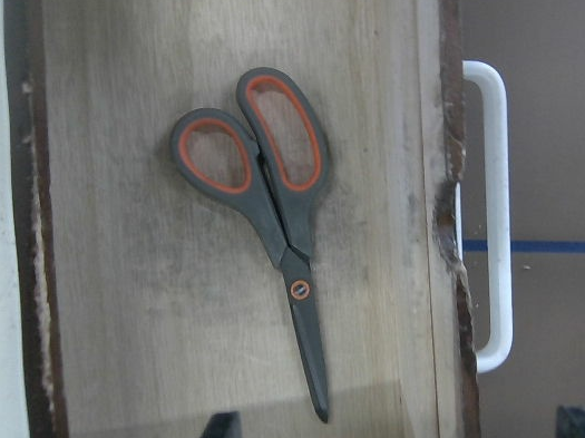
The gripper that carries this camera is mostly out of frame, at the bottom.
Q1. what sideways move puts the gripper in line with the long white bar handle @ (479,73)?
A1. right: 4.9 centimetres

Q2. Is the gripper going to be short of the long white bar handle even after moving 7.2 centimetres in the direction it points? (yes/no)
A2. yes

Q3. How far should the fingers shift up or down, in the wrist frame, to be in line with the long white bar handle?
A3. up: 12.9 centimetres

